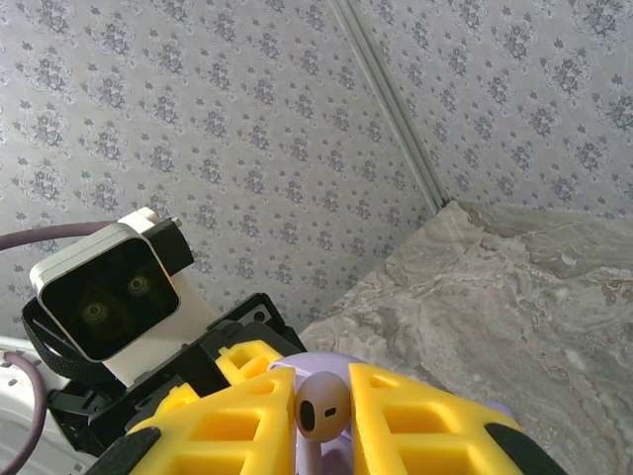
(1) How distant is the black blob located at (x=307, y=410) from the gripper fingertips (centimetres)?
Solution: Something like 1.6 cm.
